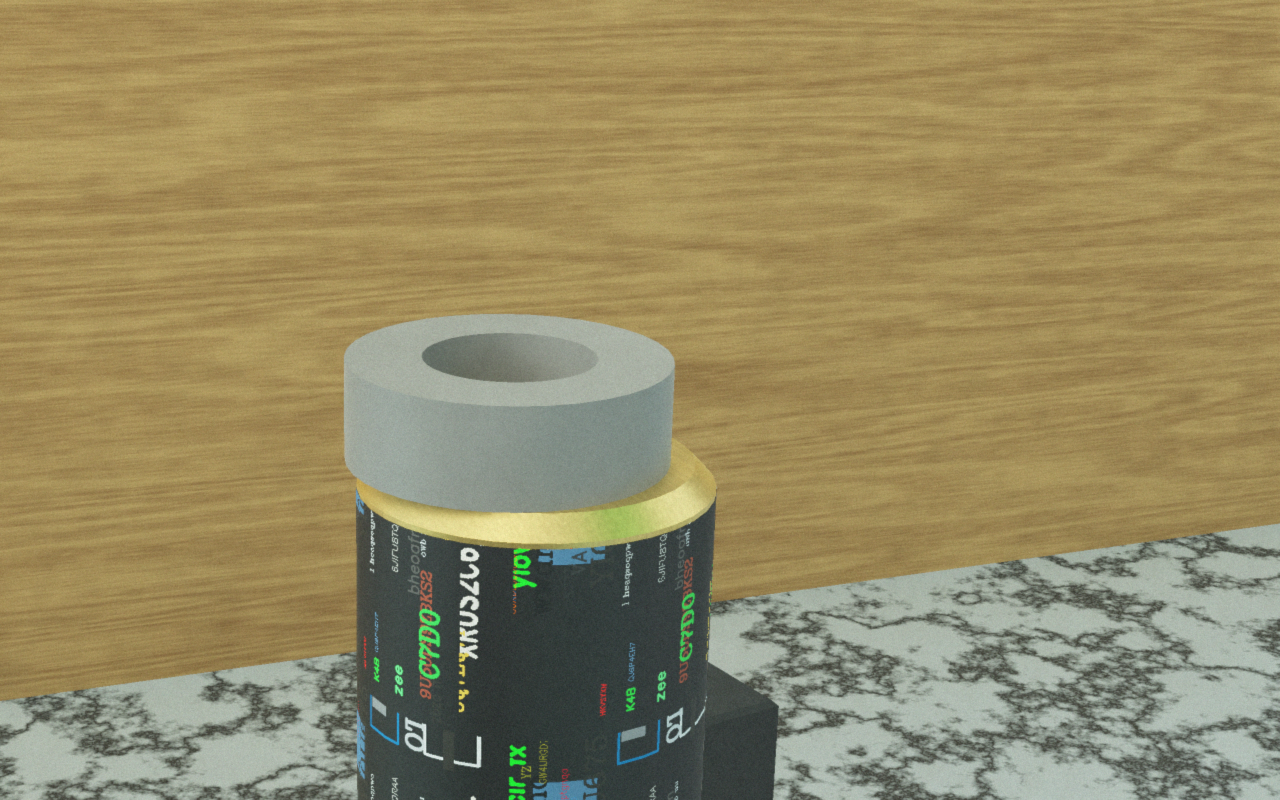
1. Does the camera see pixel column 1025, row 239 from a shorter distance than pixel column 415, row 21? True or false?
false
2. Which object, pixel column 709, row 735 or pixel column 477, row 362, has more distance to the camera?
pixel column 709, row 735
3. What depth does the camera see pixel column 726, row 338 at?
3.30 m
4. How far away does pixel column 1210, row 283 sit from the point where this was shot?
3.66 m
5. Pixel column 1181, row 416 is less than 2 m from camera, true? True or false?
false
